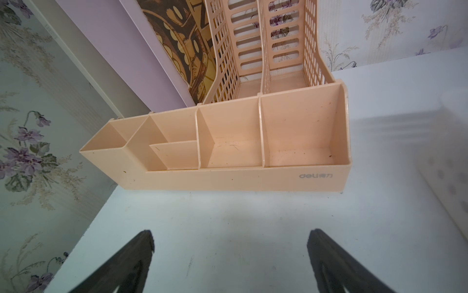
the file organizer @ [253, 174] distance (gripper tips) = 9.5 cm
left/right shift for the pink folder @ [131, 50] = left: 11.6 cm
the brown-and-gold patterned cover @ [187, 43] side relative to gripper (left/right) = left
